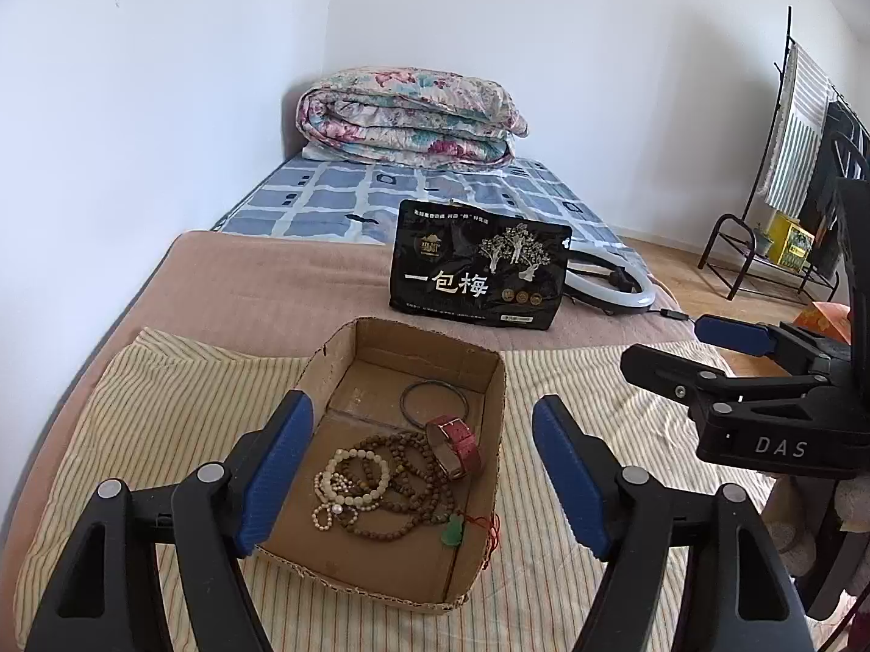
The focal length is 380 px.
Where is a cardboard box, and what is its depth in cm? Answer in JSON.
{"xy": [355, 379], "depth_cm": 39.5}
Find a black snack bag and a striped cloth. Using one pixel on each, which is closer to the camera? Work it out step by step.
Black snack bag: pixel (470, 264), depth ≈ 49.4 cm
Striped cloth: pixel (172, 401), depth ≈ 32.0 cm
Comparison: 32.0 < 49.4
Answer: striped cloth
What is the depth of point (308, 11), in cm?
97.5
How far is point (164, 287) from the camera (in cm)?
47.3
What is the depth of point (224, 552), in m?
0.05
